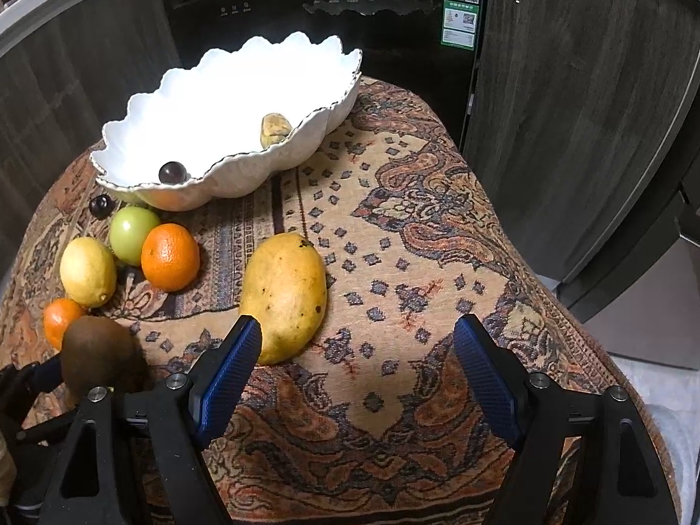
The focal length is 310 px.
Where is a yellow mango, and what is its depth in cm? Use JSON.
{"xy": [285, 296], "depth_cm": 15.2}
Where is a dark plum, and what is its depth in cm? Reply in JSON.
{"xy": [172, 172], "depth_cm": 23.5}
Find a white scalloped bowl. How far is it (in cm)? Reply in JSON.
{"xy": [234, 157], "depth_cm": 16.7}
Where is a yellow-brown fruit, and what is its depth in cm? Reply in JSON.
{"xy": [273, 128], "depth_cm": 22.8}
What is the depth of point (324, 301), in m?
0.163
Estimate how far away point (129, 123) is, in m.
0.265
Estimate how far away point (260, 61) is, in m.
0.331
